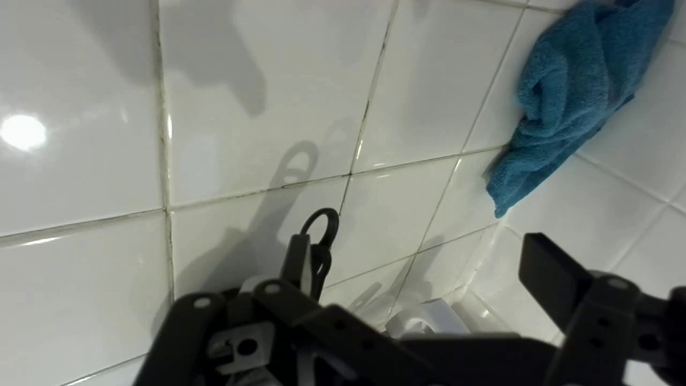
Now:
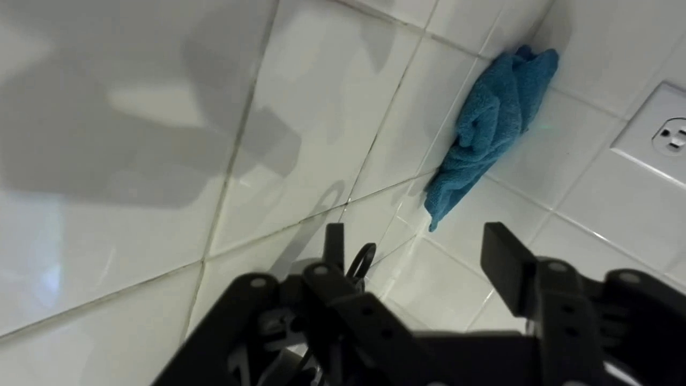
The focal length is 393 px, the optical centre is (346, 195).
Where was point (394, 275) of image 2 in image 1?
[475, 266]
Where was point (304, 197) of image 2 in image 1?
[279, 162]
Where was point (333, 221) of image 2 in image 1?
[336, 191]
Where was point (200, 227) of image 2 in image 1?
[147, 177]
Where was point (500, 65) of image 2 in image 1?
[574, 17]
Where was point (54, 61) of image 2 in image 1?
out of view
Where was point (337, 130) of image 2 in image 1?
[300, 94]
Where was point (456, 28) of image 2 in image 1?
out of view
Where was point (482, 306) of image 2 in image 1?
hidden
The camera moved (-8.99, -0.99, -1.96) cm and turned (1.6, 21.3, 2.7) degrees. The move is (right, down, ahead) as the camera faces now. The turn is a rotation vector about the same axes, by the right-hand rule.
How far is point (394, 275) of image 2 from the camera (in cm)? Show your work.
In image 1: (475, 266)
Lens distortion: small
With the camera's turn undone = (475, 266) rotated by (-1.6, -21.3, -2.7) degrees = (328, 271)
Disparity in x = 328 − 394 = -66 px
Pixels from centre = 328 − 346 = -18 px
Depth = (focal length × move right − pixels from centre × move ahead) ÷ disparity = (393 × (-8.99) − (-18) × (-1.96)) ÷ (-66) = (-3533.07 − 35.28) ÷ (-66) = -3568.35 ÷ (-66) = 54.1 cm
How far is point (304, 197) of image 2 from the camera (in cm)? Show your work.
In image 1: (279, 162)
Lens distortion: small
With the camera's turn undone = (279, 162) rotated by (-1.6, -21.3, -2.7) degrees = (109, 177)
Disparity in x = 109 − 304 = -195 px
Pixels from centre = 109 − 346 = -237 px
Depth = (focal length × move right − pixels from centre × move ahead) ÷ disparity = (393 × (-8.99) − (-237) × (-1.96)) ÷ (-195) = (-3533.07 − 464.52) ÷ (-195) = -3997.59 ÷ (-195) = 20.5 cm
